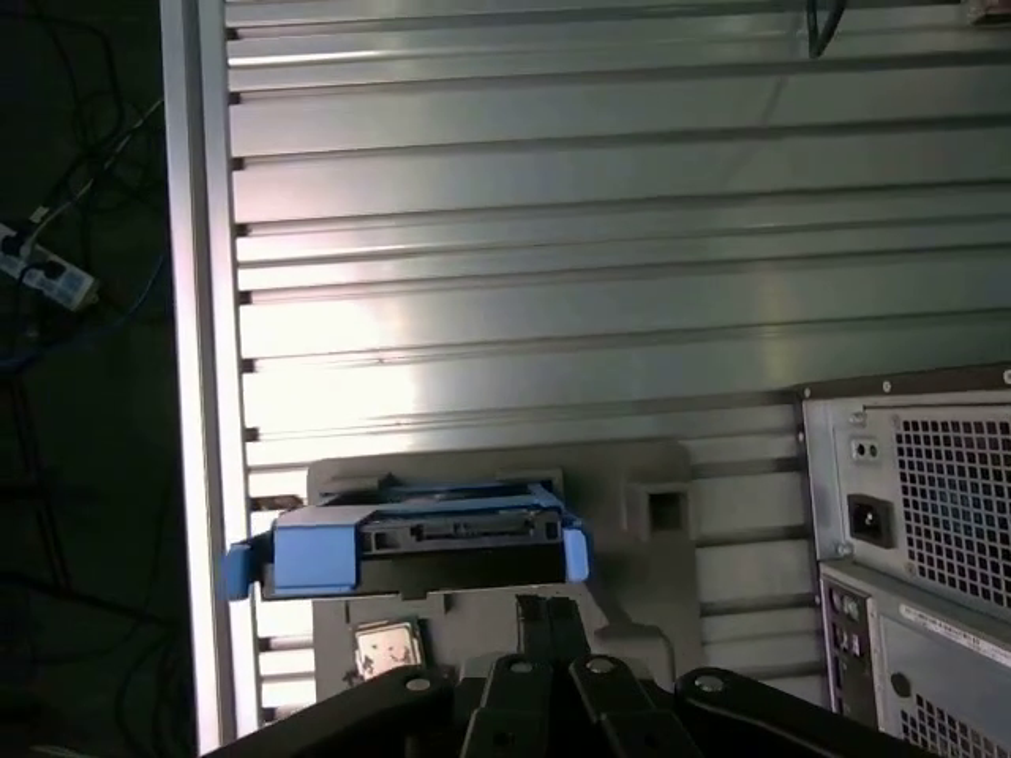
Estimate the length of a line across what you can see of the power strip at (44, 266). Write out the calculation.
Physical size ~ 7.1 cm
Edges: (32, 287), (52, 253)
Size in the image = sqrt((52 - 32)**2 + (287 - 253)**2) = 39 px
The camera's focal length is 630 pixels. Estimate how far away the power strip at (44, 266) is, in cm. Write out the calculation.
Depth = focal length * physical size / size in the image = 630 * 7.1 / 39 = 114.7 cm
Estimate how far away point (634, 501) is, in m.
0.328
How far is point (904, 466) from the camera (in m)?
0.298
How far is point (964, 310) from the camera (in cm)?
37.2
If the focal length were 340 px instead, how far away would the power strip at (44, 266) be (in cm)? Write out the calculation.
Depth = focal length * physical size / size in the image = 340 * 7.1 / 39 = 61.9 cm
